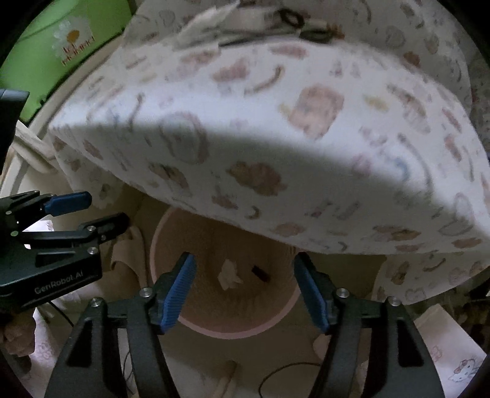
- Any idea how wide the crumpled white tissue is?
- 5.2cm
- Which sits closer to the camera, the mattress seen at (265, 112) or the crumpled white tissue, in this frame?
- The mattress
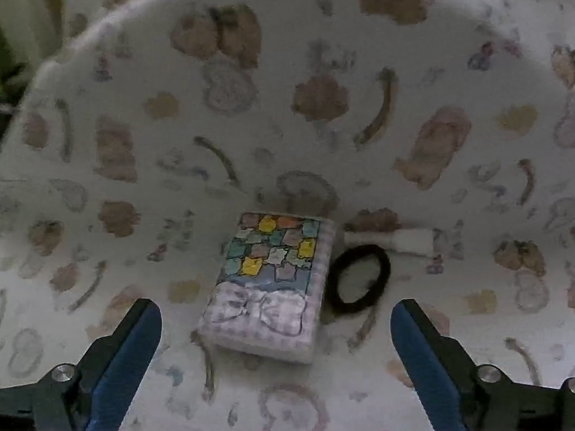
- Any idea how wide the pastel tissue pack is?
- 4.9cm
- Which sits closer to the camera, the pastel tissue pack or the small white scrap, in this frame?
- The pastel tissue pack
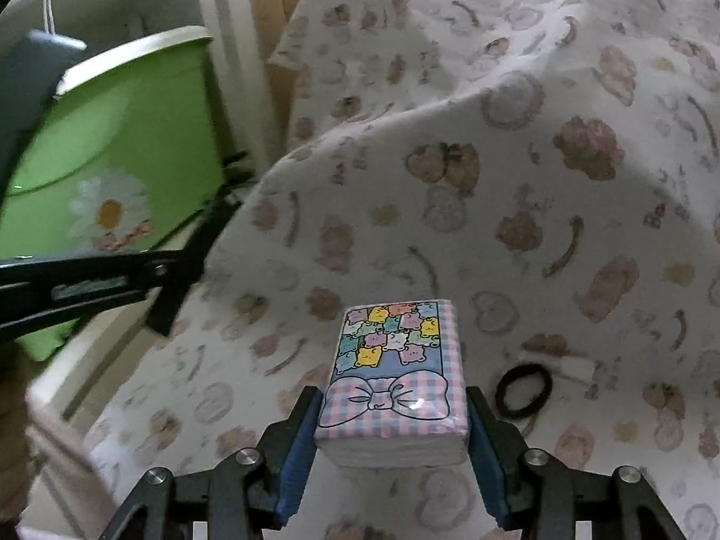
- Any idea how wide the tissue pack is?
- 4.8cm
